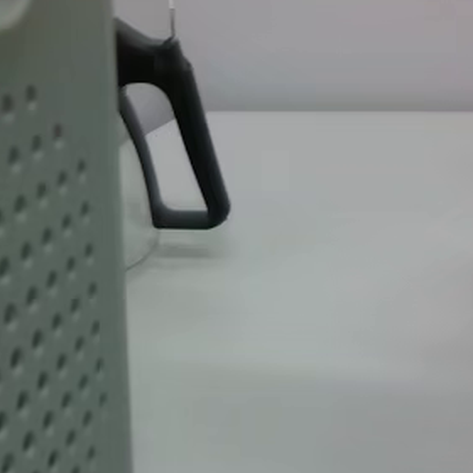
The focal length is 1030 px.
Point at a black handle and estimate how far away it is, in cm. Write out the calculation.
Position in the image: (151, 59)
Edge pixels: (139, 32), (195, 229)
Apparent size = √((195 − 139)² + (229 − 32)²) = 205 px
Actual size ≈ 9.8 cm
Depth = focal length × actual size ÷ apparent size = 1030 × 9.8 ÷ 205 = 49.2 cm
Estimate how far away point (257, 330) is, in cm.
44.8
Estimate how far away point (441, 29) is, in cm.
76.7
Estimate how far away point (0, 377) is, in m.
0.21
